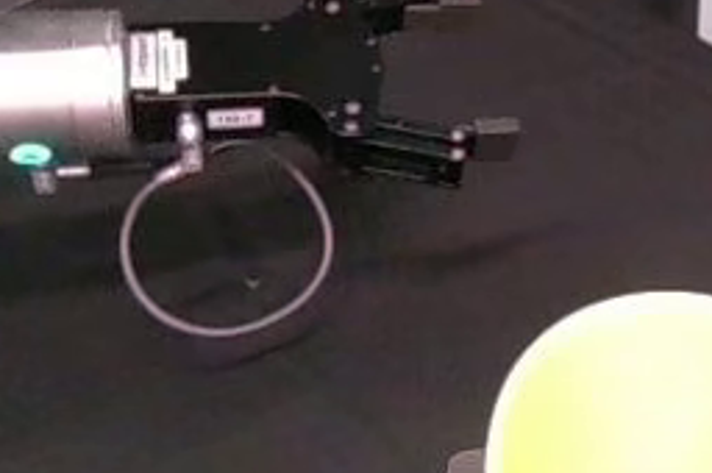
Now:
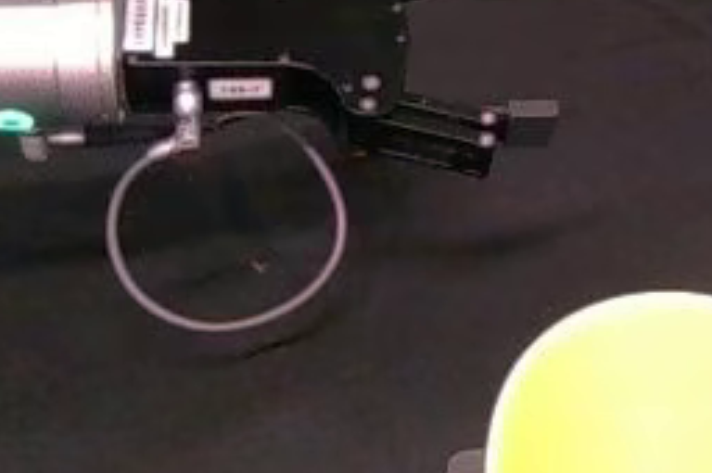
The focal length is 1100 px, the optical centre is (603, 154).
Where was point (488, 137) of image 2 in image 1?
[458, 152]
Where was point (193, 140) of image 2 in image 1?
[197, 165]
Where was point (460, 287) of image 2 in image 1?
[435, 293]
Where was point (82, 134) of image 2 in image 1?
[87, 168]
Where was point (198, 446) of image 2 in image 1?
[209, 439]
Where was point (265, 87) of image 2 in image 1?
[257, 116]
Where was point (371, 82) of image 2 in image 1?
[353, 107]
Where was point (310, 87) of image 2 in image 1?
[297, 114]
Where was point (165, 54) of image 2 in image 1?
[168, 89]
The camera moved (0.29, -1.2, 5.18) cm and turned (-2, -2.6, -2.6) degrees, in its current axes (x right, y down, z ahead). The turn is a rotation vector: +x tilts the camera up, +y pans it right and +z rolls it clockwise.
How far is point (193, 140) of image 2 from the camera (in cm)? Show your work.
Same point in image 1: (197, 165)
Lens distortion: small
Without the rotation = (197, 165) rotated by (2, 2.6, 2.6) degrees = (253, 110)
Shift in x = 253 - 193 = 60 px
Pixels from centre = 253 - 603 = -350 px
Depth = (focal length * move right - pixels from centre * move ahead) / shift = (1100 * 0.29 - (-350) * 5.18) / 60 = (319 - (-1813)) / 60 = 2132 / 60 = 35.5 cm
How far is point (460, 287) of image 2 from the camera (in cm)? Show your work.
Same point in image 1: (435, 293)
Lens distortion: small
Without the rotation = (435, 293) rotated by (2, 2.6, 2.6) degrees = (481, 247)
Shift in y = 247 - 287 = -40 px
Pixels from centre = 247 - 154 = 93 px
Depth = (focal length * move down - pixels from centre * move ahead) / shift = (1100 * (-1.2) - 93 * 5.18) / (-40) = (-1320 - 481.74) / (-40) = -1801.74 / (-40) = 45.0 cm
